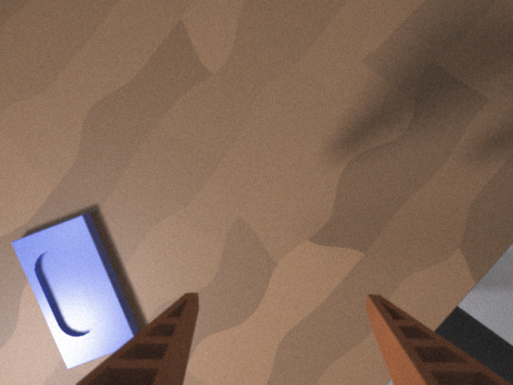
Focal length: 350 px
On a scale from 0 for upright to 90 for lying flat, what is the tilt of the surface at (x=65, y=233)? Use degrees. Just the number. 90
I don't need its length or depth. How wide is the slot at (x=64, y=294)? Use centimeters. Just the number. 2
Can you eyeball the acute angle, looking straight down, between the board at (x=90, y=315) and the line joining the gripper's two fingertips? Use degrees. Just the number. 69
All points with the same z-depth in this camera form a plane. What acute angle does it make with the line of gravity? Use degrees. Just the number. 85
